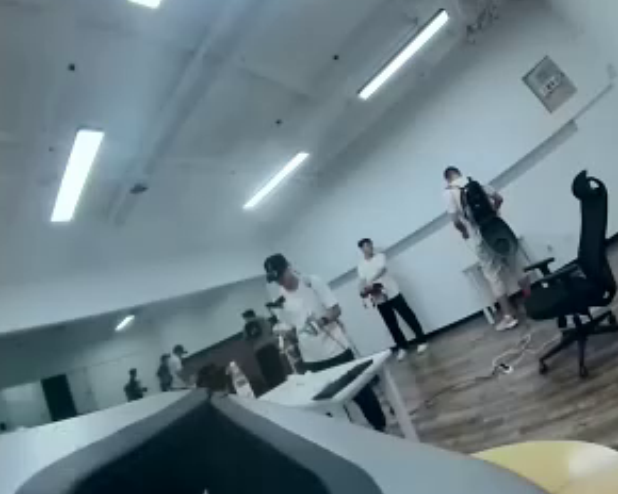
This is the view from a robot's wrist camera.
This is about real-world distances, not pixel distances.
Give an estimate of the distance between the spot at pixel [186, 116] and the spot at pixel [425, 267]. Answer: About 12.4 feet
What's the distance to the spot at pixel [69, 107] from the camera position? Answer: About 7.4 feet
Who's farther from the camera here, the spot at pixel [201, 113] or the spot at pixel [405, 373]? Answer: The spot at pixel [405, 373]
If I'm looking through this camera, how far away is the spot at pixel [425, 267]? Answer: About 15.6 feet
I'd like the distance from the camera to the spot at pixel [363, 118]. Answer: About 15.4 feet
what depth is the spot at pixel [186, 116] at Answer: About 9.8 feet
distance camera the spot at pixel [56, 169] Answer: About 8.9 feet
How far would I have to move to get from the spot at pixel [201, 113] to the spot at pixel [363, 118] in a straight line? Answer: About 8.3 feet
